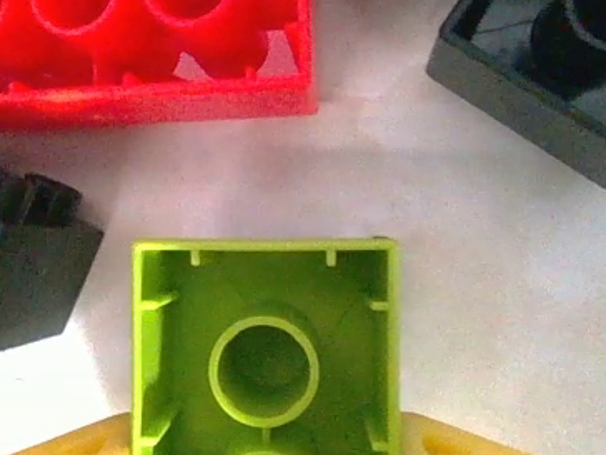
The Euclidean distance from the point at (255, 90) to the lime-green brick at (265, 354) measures 3.6 centimetres.
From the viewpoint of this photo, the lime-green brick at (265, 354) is 9.1 centimetres away.
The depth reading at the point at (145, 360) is 7.9 centimetres.
